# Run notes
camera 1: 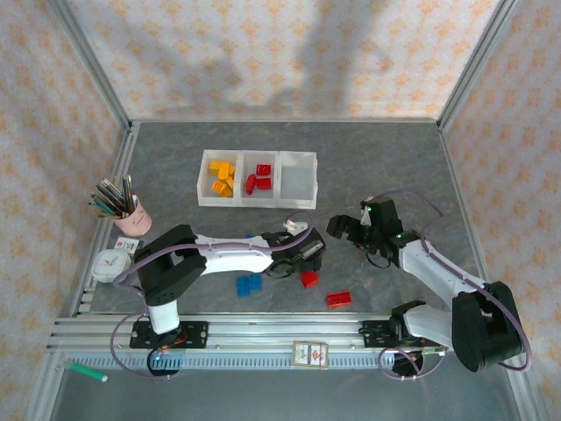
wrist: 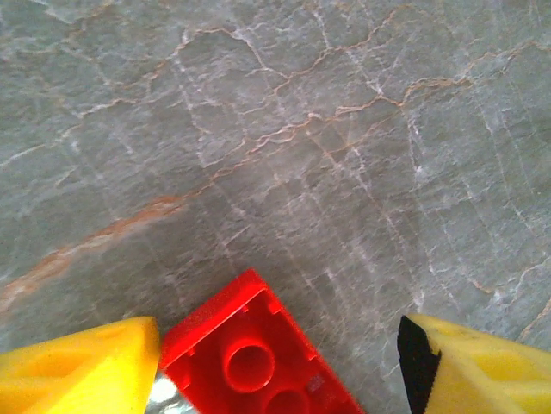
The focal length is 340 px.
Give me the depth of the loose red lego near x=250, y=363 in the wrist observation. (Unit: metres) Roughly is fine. About 0.09 m.
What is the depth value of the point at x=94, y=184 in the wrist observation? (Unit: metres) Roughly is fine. About 0.09 m.
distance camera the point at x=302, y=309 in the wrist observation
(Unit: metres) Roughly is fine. About 0.11 m.
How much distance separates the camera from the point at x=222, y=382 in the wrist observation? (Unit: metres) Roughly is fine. About 0.09 m.
